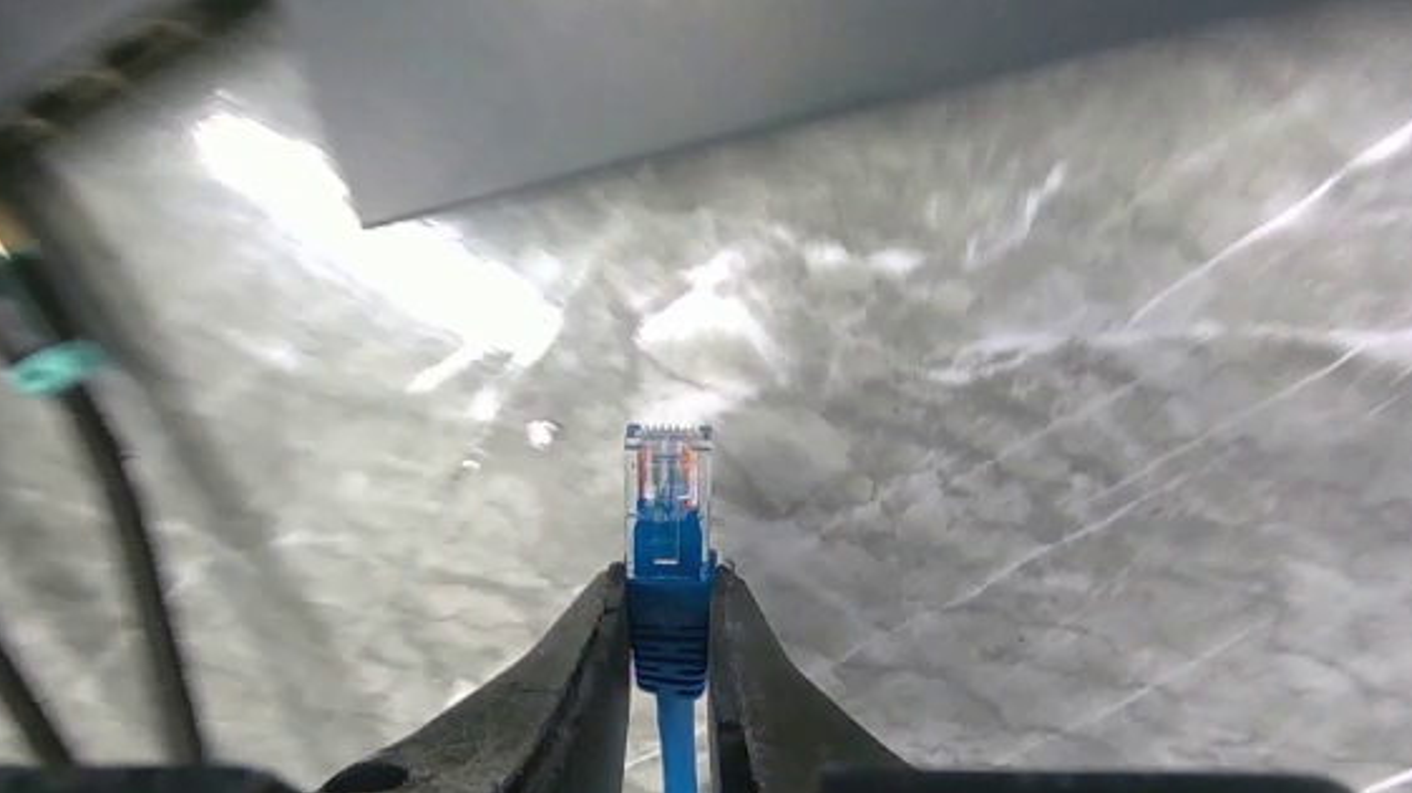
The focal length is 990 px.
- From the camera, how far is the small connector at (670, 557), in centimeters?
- 14.0 centimeters.
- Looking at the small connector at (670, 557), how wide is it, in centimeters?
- 1.2 centimeters.
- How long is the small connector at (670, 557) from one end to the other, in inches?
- 1.6 inches.
